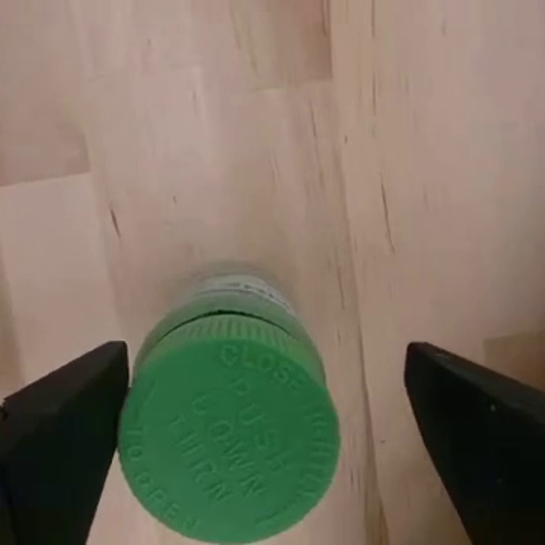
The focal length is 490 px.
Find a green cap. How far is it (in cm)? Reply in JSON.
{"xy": [227, 430], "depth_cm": 9.1}
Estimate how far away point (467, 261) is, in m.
0.182
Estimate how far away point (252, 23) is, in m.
0.174
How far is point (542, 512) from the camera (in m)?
0.067
